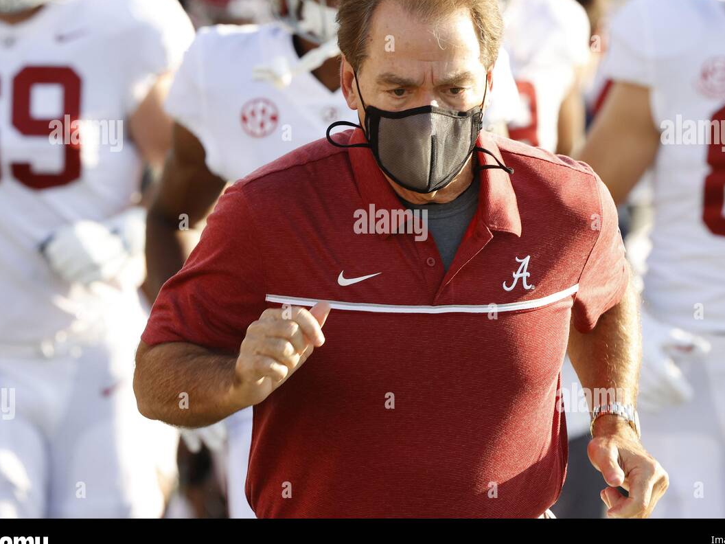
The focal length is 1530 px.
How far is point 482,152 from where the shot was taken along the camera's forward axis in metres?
2.55

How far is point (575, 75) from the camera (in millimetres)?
5397

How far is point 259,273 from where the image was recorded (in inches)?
94.2

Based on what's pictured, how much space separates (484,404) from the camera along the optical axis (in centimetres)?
243

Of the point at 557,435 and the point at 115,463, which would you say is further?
the point at 115,463

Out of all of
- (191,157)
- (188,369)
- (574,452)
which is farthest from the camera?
(574,452)

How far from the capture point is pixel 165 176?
3814 mm

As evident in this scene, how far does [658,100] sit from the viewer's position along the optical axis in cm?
421

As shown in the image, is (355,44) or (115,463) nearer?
(355,44)

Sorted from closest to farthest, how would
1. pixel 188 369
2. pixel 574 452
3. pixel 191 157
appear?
pixel 188 369 < pixel 191 157 < pixel 574 452

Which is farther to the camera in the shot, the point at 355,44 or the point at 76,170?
the point at 76,170

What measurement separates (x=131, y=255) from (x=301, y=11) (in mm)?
860

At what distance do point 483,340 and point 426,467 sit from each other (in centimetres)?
22

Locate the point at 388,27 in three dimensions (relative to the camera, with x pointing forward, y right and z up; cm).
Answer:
(240, 4, 38)

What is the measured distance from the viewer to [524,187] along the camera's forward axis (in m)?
2.52

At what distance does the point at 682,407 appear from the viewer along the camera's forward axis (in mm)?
4083

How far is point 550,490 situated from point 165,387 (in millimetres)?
688

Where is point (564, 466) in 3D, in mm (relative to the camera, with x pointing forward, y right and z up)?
(2631, 348, -334)

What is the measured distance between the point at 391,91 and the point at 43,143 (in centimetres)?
196

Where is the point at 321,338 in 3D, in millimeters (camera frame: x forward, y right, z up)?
(2204, -59, -95)

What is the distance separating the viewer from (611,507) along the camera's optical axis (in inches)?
95.9

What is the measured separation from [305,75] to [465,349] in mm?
1444

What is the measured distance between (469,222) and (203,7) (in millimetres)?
4994
